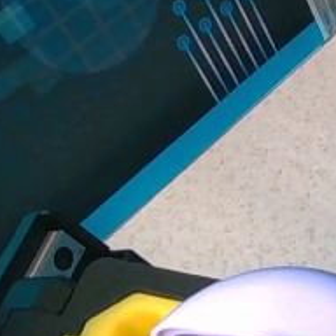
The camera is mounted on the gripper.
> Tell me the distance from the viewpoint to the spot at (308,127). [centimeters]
About 74.7cm
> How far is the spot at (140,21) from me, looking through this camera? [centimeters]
About 81.3cm
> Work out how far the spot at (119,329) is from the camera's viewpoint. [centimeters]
About 14.4cm
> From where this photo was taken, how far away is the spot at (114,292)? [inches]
About 5.9in
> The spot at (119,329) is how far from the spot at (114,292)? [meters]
About 0.009m
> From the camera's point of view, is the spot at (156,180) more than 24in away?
Yes
